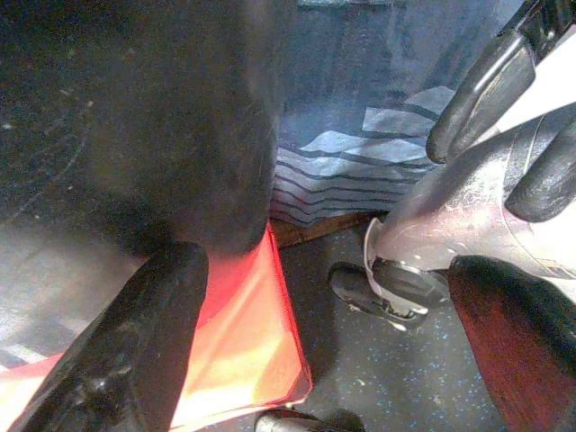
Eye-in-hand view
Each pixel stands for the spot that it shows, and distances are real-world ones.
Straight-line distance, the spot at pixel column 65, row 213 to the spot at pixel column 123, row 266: 2.8 cm.
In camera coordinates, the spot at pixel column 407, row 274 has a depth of 35.5 cm.
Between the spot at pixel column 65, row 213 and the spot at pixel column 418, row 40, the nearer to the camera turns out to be the spot at pixel column 65, row 213.
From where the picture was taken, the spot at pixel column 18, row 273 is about 7.6 cm away.
